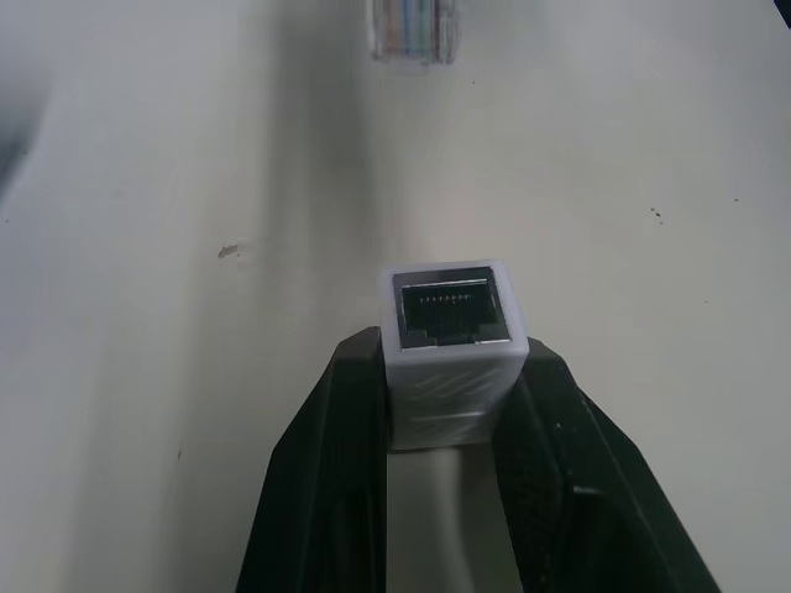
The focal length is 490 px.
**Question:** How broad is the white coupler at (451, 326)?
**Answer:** My estimate is 2.1 centimeters.

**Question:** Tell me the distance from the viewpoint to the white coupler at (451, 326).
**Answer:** 7.4 centimeters.

